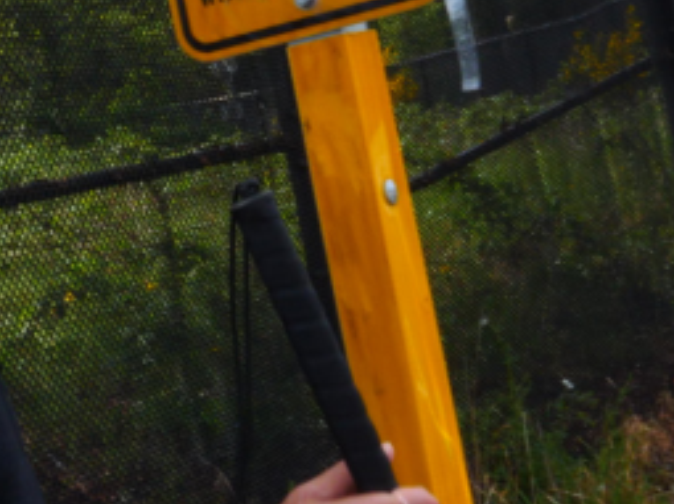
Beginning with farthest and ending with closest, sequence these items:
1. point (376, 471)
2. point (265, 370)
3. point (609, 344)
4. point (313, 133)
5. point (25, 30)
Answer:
point (609, 344)
point (265, 370)
point (25, 30)
point (313, 133)
point (376, 471)

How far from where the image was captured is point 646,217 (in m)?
6.37

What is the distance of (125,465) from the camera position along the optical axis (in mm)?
3181

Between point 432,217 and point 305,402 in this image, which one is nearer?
point 305,402

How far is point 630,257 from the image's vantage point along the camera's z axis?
6175 millimetres

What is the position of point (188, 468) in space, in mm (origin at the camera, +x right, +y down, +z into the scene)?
(-353, 513, 3402)

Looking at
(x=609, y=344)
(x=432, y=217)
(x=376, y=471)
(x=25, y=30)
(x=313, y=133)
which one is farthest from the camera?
(x=609, y=344)

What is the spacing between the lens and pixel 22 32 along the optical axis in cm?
302

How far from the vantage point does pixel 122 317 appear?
3.25 metres

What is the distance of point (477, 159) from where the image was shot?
205 inches

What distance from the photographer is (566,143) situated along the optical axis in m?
5.87

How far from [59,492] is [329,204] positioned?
1.10 m

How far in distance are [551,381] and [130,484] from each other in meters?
2.55

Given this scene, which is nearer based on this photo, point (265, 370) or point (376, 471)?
point (376, 471)

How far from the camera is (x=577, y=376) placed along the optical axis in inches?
222

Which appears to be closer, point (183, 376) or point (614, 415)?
point (183, 376)

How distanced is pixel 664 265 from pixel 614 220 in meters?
0.50

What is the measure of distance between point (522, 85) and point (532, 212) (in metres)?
0.50

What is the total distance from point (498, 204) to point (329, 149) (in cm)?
316

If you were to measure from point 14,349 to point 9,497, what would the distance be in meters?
1.41

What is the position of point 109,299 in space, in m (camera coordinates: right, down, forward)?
(-0.52, 0.11, 3.23)

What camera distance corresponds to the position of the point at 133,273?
3.34 m

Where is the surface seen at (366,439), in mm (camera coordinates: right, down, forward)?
(30, 206, 1610)
